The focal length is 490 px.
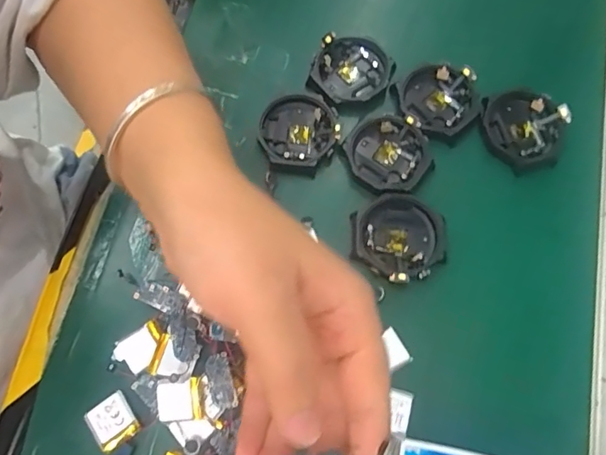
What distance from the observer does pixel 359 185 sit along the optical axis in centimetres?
29.8

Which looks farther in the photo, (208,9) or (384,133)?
(208,9)

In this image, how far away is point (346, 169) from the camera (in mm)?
303

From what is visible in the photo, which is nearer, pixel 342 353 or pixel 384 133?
pixel 342 353

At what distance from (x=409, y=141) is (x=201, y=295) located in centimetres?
18.2

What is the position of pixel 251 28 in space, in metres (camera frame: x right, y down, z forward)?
(-0.036, -0.136, 0.334)

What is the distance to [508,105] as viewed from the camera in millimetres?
310

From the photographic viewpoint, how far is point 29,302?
0.308 m

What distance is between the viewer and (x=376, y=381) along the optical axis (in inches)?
7.18

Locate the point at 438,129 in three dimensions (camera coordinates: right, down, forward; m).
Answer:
(0.084, -0.061, 0.303)

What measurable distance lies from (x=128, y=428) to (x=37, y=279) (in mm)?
128

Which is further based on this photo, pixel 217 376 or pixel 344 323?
pixel 217 376

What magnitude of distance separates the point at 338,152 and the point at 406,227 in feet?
0.206

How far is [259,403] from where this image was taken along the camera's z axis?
20.9 cm

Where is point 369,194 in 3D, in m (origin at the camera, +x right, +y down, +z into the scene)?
(0.041, -0.020, 0.301)

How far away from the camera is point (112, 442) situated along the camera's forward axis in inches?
9.78

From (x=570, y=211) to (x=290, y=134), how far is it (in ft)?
0.586

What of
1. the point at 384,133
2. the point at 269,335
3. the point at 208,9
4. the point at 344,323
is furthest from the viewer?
the point at 208,9

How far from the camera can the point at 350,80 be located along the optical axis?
0.319 metres

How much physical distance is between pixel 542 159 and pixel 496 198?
1.37 inches

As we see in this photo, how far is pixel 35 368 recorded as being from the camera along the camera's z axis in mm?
264

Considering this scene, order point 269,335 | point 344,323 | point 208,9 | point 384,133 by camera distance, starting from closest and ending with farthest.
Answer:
point 269,335, point 344,323, point 384,133, point 208,9

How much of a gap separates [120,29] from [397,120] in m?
0.163
